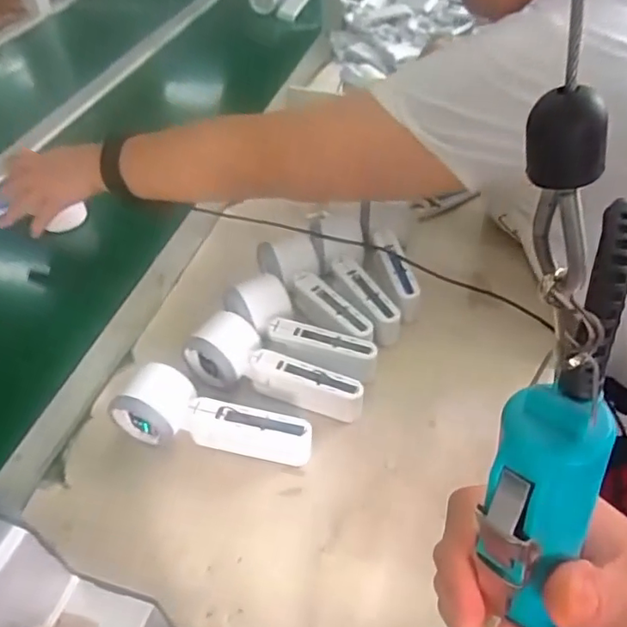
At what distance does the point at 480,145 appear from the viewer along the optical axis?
48.7 centimetres

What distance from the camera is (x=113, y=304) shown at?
0.826m

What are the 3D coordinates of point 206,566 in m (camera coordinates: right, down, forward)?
(-0.079, 0.188, 0.416)

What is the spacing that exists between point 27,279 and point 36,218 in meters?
0.101

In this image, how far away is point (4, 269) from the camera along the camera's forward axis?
774 millimetres

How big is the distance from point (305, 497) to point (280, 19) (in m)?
1.023

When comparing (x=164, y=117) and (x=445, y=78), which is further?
(x=164, y=117)

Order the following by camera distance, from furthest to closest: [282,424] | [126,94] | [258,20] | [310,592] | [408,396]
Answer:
1. [126,94]
2. [258,20]
3. [408,396]
4. [282,424]
5. [310,592]

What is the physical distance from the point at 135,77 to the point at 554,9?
108.7cm

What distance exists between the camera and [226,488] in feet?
1.491

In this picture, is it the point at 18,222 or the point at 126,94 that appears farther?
the point at 126,94

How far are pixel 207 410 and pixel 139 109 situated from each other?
1.140m

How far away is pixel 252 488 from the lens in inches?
17.83

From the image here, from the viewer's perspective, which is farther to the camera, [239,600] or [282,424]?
[282,424]

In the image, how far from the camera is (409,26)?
1018mm

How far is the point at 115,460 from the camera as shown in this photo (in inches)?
18.82

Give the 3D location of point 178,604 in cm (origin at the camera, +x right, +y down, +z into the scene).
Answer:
(-9.6, 20.8, 39.9)

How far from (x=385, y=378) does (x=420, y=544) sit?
16.2 centimetres

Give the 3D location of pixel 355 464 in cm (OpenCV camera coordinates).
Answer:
(3.5, 12.4, 45.9)

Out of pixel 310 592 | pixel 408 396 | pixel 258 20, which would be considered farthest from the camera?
pixel 258 20

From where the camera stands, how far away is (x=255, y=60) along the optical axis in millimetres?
1290

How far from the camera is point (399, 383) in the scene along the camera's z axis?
516 mm

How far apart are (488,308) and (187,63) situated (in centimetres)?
101.1
